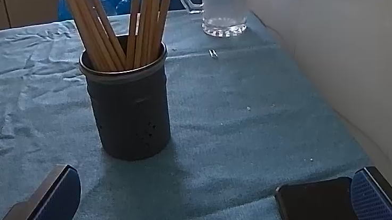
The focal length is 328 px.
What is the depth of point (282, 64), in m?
0.478
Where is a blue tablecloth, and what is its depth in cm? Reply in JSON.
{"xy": [222, 131], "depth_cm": 35.0}
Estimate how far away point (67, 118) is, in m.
0.363
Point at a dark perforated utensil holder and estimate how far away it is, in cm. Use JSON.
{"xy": [130, 101], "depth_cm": 27.4}
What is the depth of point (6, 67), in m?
0.469
